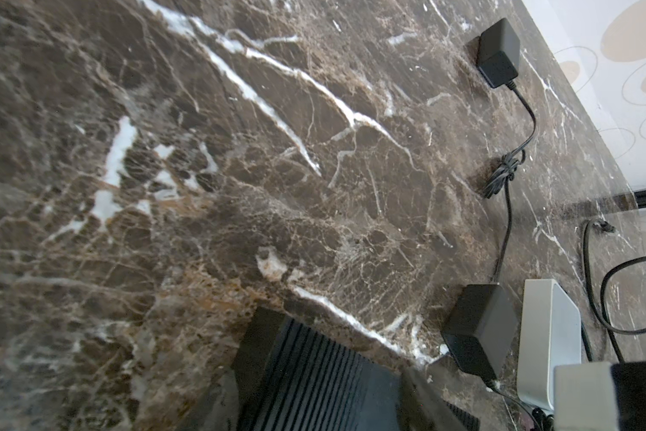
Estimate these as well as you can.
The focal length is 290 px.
I'm aiming for the black power adapter: left or right from here? Looks like right.
Advance the TCP 5 in along its approach direction: would it remain short of the black power adapter? True or false? false
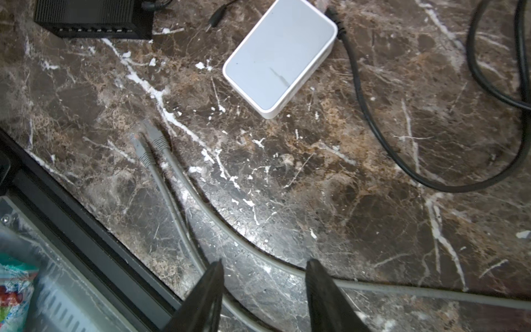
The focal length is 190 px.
I'm aiming for the black lead near (361,95): left or right from here? Looks like right.
Advance the TCP 7 in along its approach direction: would it remain short of the black lead near (361,95)? True or false? false
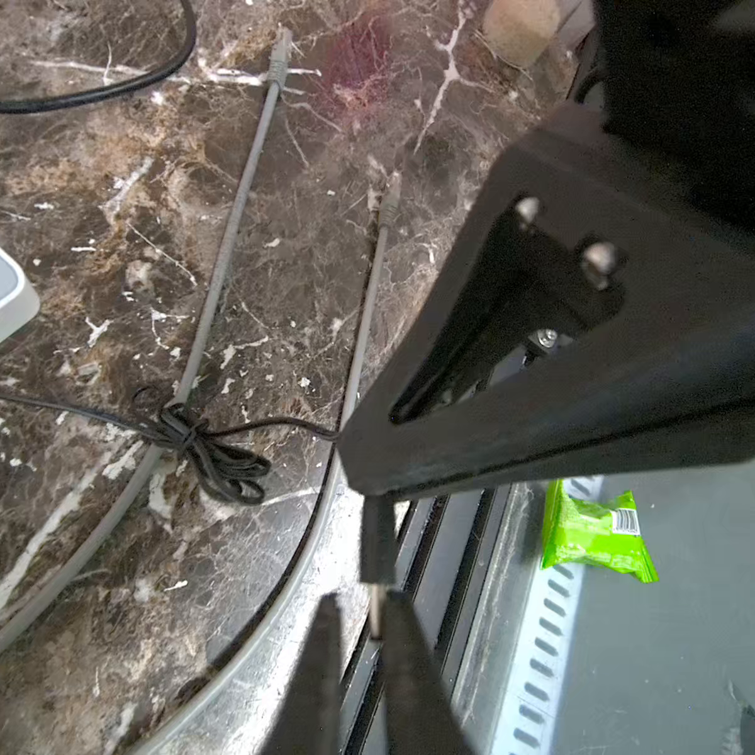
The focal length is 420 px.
I'm aiming for the grey tray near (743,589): left or right from here? Looks like right.
Advance the TCP 9.8 in along its approach direction: would it remain short of the grey tray? True or false? false
